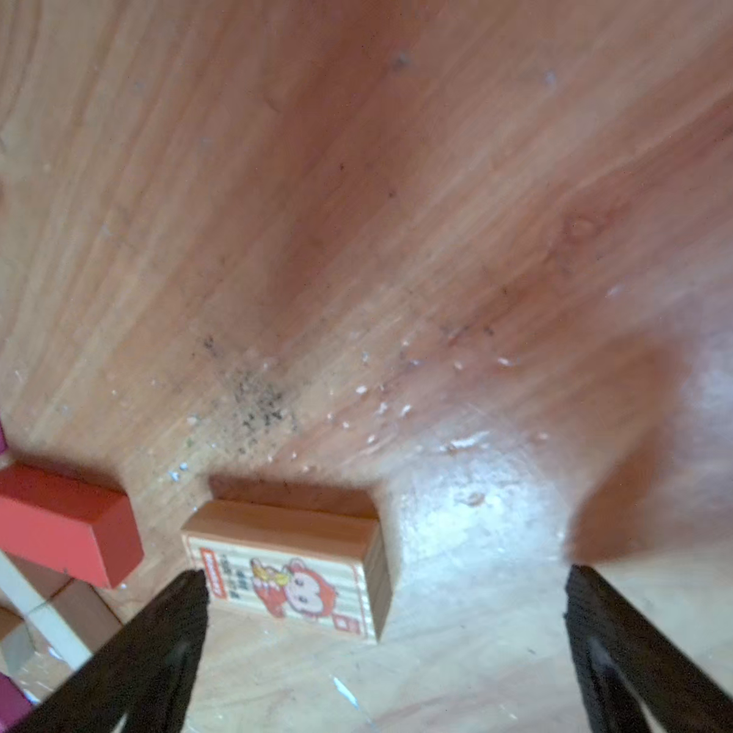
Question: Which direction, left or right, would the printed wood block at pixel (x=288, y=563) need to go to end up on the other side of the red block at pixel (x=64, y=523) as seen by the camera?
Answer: left

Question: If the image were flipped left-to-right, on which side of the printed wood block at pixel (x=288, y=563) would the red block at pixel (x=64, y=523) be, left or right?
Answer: right

